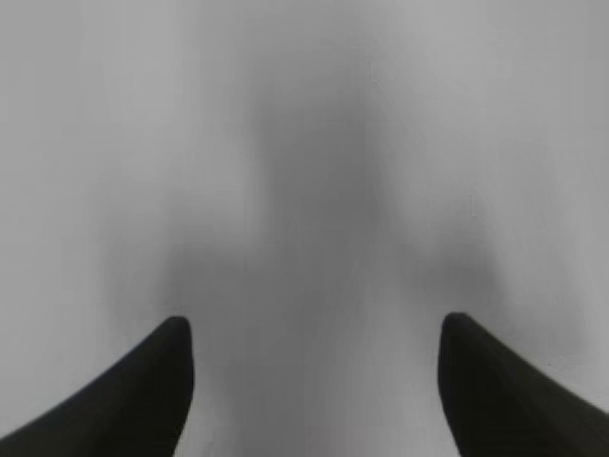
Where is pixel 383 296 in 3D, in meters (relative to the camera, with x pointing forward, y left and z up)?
(0.148, -0.025, -0.026)

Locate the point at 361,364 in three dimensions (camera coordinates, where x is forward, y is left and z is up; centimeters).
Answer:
(14.7, -1.8, -4.7)

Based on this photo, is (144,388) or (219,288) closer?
(144,388)

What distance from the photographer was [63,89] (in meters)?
0.19

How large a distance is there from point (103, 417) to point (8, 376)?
13.2cm

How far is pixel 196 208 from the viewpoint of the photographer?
167 mm

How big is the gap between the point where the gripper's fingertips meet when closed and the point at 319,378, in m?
0.04

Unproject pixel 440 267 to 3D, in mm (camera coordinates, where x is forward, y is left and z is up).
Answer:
(145, -42, -17)

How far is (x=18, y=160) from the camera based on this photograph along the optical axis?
0.19 meters

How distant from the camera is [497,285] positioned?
0.14 meters

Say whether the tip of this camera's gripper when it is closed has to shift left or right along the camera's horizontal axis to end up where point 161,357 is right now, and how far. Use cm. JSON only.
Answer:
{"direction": "left", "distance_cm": 3.3}

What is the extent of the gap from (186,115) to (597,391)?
157mm

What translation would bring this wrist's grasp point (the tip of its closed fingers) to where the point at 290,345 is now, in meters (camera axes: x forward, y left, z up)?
(0.033, 0.007, -0.008)

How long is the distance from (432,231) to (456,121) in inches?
1.41

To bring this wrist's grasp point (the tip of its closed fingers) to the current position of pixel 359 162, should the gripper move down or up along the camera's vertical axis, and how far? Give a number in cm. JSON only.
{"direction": "up", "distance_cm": 5.2}

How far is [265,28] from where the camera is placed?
0.17 meters

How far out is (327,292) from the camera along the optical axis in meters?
0.15

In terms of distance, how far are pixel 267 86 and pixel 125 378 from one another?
0.11 metres

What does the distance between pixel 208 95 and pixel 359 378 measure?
11.1cm

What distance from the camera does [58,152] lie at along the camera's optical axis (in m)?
0.18

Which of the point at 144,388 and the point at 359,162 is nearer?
the point at 144,388

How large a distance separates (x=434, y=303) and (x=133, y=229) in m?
0.11

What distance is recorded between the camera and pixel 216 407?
15.7 centimetres

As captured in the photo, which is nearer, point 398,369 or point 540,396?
point 540,396

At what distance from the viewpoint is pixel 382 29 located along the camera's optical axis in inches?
6.25
